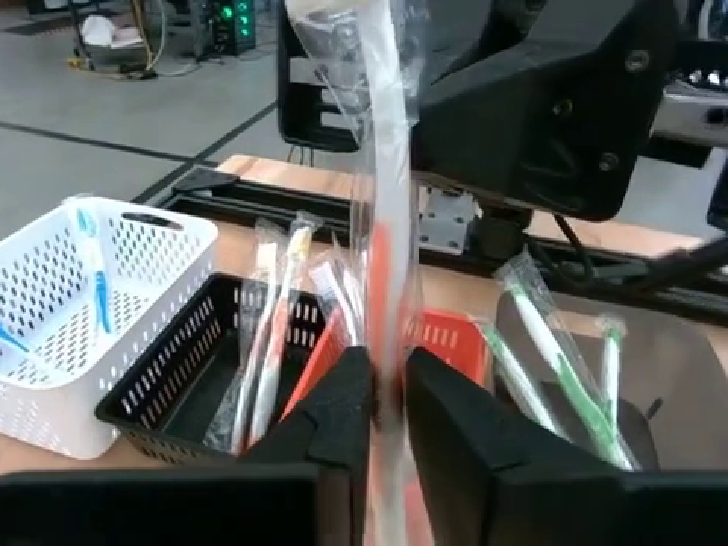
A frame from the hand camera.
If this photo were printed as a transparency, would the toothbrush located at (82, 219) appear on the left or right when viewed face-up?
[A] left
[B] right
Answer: A
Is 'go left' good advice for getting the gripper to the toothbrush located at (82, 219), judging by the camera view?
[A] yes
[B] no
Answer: A
